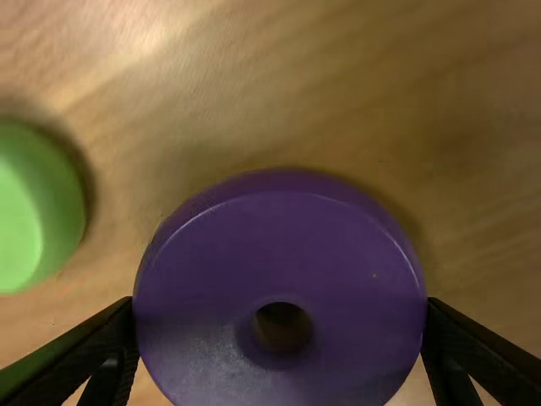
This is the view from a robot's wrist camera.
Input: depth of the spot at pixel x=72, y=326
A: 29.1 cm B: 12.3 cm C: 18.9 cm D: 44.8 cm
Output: B: 12.3 cm
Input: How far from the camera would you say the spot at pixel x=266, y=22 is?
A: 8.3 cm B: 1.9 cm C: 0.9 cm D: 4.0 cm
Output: A: 8.3 cm
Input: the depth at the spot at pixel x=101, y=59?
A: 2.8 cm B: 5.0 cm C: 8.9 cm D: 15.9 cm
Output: C: 8.9 cm
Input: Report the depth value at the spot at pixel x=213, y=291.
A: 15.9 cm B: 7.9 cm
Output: B: 7.9 cm
